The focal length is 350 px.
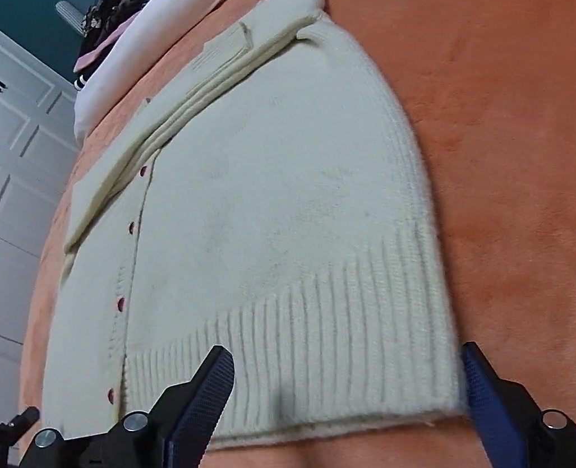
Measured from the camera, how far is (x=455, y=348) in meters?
0.092

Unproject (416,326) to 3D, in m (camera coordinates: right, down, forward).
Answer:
(0.040, 0.029, 0.102)

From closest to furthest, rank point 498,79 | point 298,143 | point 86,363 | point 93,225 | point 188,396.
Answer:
point 188,396 → point 498,79 → point 298,143 → point 86,363 → point 93,225

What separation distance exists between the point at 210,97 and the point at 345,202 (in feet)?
0.769

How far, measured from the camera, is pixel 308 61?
0.241 m

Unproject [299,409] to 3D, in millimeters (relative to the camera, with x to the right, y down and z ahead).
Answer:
(3, 65, 117)

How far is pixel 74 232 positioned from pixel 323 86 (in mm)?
396

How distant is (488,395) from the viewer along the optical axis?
72mm

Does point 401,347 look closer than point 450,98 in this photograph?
Yes

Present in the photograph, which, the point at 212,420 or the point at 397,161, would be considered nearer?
the point at 212,420

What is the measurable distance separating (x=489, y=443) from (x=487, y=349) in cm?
3.6

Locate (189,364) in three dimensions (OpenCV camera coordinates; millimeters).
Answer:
(-53, 66, 168)

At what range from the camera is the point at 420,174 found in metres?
0.132

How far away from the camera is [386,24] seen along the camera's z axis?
0.215 m

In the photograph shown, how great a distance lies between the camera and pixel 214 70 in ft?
1.088

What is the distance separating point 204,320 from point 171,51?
0.825m

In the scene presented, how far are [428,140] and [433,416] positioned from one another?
115 mm

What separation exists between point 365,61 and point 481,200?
0.415 ft

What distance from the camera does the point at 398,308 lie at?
0.110m

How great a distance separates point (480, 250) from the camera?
109mm

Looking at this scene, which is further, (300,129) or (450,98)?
(300,129)

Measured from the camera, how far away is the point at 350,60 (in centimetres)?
20.5

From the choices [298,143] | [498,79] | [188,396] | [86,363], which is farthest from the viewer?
[86,363]
